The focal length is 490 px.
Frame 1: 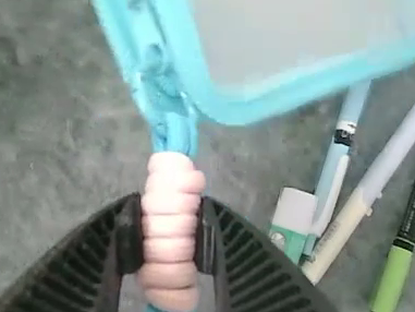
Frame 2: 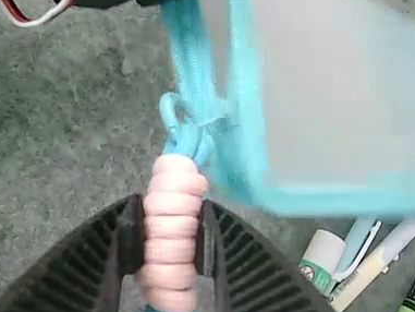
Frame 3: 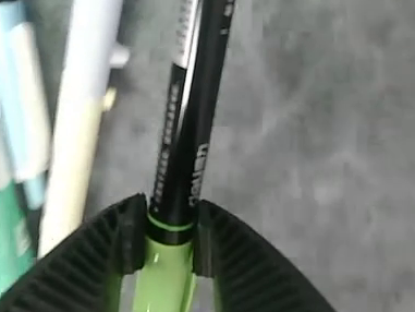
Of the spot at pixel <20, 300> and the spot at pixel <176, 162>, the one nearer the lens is the spot at pixel <20, 300>.
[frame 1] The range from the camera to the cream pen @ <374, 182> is 28 cm.
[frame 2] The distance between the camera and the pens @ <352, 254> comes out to 31 cm.
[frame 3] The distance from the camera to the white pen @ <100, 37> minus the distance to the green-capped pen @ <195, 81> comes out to 3 cm.
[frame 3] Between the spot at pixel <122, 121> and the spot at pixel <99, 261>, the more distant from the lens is the spot at pixel <122, 121>.
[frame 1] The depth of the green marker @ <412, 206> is 28 cm.
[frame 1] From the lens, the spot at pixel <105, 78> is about 26 cm away.
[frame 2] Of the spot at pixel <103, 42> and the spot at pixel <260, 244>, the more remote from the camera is the spot at pixel <103, 42>.
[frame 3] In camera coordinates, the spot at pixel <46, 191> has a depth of 16 cm.
